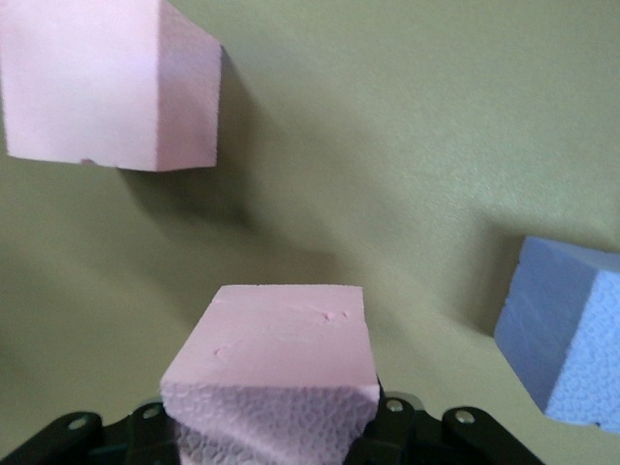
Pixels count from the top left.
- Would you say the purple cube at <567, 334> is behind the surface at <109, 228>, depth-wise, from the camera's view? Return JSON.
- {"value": false}
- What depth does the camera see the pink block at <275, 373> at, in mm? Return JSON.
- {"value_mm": 103}
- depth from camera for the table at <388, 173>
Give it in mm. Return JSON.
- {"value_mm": 184}
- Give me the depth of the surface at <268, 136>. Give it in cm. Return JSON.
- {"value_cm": 18.7}
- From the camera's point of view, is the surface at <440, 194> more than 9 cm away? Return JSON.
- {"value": true}
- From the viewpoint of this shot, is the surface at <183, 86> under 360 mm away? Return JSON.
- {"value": true}
